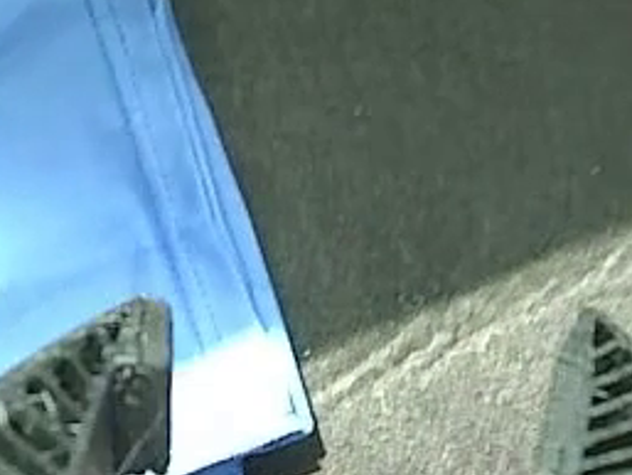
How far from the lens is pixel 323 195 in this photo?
0.336m

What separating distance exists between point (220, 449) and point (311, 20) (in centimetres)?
13.9

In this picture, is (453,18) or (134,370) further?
(453,18)

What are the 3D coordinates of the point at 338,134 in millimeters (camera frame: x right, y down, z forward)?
(7, -32, 343)

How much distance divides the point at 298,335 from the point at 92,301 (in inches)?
2.56

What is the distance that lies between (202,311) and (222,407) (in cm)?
2.5

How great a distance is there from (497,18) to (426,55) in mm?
30

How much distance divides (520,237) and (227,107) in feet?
0.323

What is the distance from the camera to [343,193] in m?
0.338

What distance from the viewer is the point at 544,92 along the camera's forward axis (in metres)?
0.367

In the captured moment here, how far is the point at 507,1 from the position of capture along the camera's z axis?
0.373 metres

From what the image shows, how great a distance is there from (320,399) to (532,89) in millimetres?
124

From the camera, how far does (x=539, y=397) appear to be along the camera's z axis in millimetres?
340

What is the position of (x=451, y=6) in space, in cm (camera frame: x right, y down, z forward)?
(4.4, -7.5, 36.6)

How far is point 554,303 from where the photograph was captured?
34.9 centimetres

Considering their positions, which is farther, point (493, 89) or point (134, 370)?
point (493, 89)

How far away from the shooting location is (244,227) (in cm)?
30.5

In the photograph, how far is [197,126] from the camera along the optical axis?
30.6 cm

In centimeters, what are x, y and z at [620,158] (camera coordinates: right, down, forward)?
(9.7, -2.6, 36.9)

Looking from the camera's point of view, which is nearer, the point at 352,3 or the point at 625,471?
the point at 625,471

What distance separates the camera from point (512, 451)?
334mm
